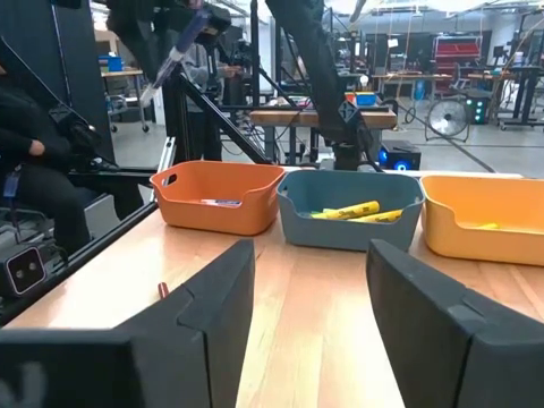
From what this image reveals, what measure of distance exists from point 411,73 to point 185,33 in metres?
3.68

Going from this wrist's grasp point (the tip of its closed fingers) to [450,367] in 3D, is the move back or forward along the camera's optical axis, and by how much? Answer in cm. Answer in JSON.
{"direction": "back", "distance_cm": 4.6}

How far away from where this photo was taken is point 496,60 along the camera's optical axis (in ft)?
12.13

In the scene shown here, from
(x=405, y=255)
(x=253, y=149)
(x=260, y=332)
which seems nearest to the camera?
(x=405, y=255)

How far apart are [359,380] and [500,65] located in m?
4.37

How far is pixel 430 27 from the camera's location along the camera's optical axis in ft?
11.86

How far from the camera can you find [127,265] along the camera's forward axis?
0.50m

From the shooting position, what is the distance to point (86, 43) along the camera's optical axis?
2009mm

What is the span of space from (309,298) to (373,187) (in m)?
0.25

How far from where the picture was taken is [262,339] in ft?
1.20

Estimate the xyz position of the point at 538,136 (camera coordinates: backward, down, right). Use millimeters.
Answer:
(-3779, -707, 2798)

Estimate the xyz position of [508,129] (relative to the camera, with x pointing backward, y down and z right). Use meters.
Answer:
(-4.075, -0.836, 2.663)

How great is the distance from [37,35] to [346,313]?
1880mm

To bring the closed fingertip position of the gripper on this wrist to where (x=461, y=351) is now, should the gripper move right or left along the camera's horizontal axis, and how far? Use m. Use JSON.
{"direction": "right", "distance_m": 0.019}

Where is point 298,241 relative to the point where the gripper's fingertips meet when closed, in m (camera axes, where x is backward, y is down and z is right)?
(-0.427, 0.036, 0.027)

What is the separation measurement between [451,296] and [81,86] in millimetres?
2229

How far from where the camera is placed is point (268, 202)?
569mm

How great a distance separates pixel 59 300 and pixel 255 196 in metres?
0.28

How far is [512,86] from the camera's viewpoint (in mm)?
3804

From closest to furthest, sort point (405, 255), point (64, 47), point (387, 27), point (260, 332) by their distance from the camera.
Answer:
point (405, 255), point (260, 332), point (64, 47), point (387, 27)

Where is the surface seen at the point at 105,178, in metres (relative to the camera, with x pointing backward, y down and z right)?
(-1.057, -0.073, -0.475)

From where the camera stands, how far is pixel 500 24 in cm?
360.4

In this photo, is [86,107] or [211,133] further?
[86,107]

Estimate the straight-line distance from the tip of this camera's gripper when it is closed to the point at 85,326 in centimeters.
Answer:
35.7

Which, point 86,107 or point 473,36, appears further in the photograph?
point 473,36

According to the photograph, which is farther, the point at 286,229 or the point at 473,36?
the point at 473,36

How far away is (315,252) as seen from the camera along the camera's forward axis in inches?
20.62
